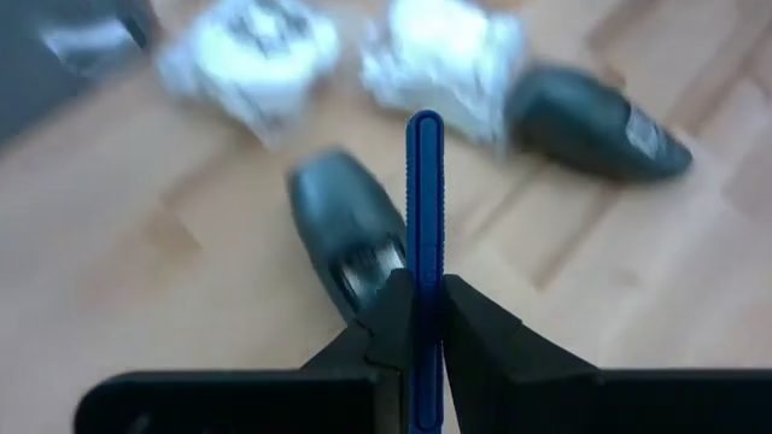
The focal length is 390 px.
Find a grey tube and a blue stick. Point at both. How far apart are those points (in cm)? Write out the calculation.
Grey tube: pixel (348, 232), depth ≈ 15.8 cm
Blue stick: pixel (423, 206), depth ≈ 9.4 cm
Gap in the image plane ≈ 2.6 cm
Depth gap = 15.8 - 9.4 = 6.4 cm
Distance = √(gap in the image plane² + depth gap²) = √(2.6² + 6.4²) = 6.9 cm
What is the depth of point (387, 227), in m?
0.165
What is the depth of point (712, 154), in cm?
24.9
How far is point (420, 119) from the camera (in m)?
0.094
